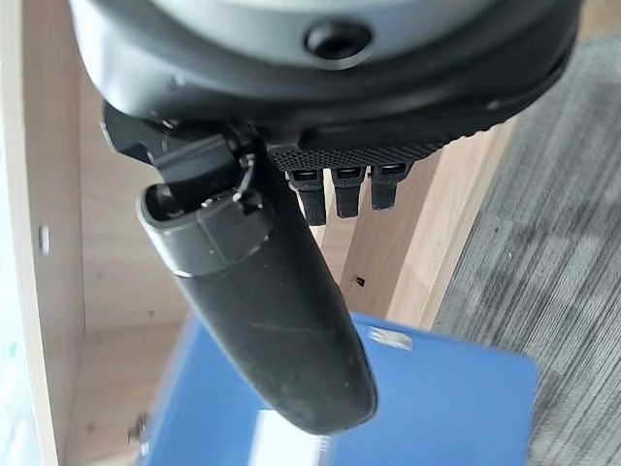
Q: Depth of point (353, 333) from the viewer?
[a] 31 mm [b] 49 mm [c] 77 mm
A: [c]
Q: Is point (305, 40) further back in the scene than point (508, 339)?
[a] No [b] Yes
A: [a]
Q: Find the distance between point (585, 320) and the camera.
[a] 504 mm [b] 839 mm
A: [a]
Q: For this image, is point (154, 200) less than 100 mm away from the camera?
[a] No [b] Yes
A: [b]
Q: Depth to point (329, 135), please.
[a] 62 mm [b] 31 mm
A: [a]
